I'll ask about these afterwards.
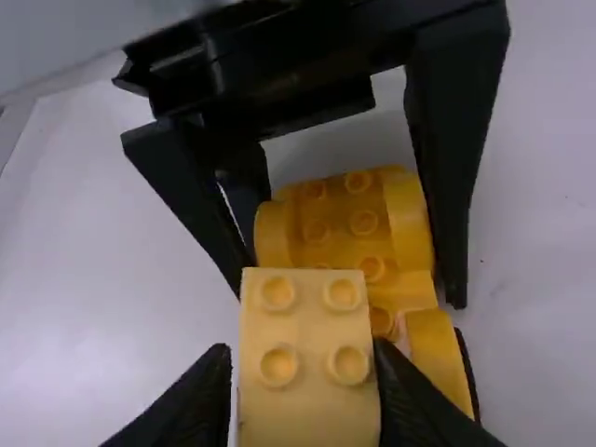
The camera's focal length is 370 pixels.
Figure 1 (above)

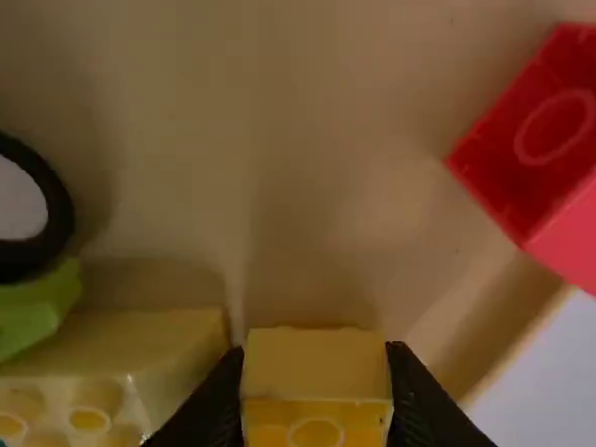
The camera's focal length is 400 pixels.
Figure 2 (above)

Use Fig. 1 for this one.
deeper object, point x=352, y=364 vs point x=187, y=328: Point x=187, y=328
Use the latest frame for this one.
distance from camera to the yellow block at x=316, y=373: 8 cm
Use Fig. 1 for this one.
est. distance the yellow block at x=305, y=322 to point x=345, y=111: 8 cm
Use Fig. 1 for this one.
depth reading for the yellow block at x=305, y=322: 9 cm
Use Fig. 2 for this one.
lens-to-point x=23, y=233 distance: 8 cm
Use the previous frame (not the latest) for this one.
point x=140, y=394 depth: 15 cm
